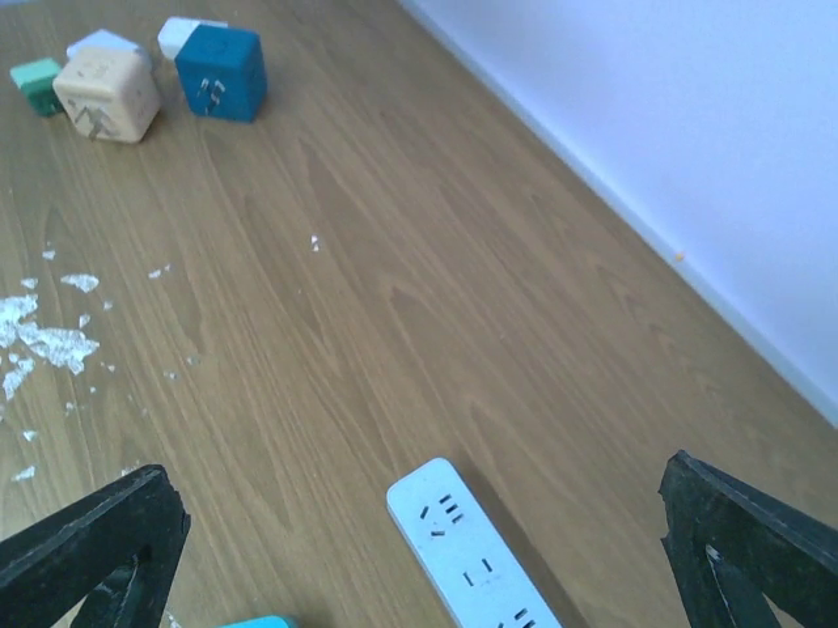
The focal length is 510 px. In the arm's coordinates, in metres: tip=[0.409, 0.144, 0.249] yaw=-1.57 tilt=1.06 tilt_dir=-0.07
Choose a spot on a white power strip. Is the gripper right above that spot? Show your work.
White power strip: pixel (487, 592)
Going straight down, the gripper lands at: (377, 603)
Error right in the image ≈ 0.058 m
Error up in the image ≈ 0.003 m
Image right, in the arm's axes = (cos(yaw), sin(yaw)) = (cos(-1.57), sin(-1.57)) = (0.001, -1.000)
Image up, in the arm's axes = (-sin(yaw), cos(yaw)) = (1.000, 0.001)
Move = error right · image right + error up · image up = 0.058 · (0.001, -1.000) + 0.003 · (1.000, 0.001) = (0.003, -0.058) m
New position = tip + move = (0.409, 0.144) + (0.003, -0.058) = (0.412, 0.086) m
Length of the move = √(0.003² + (-0.058)²) = 0.058 m
Lined up (within 0.02 m)? 0.058 ≥ 0.02, so no
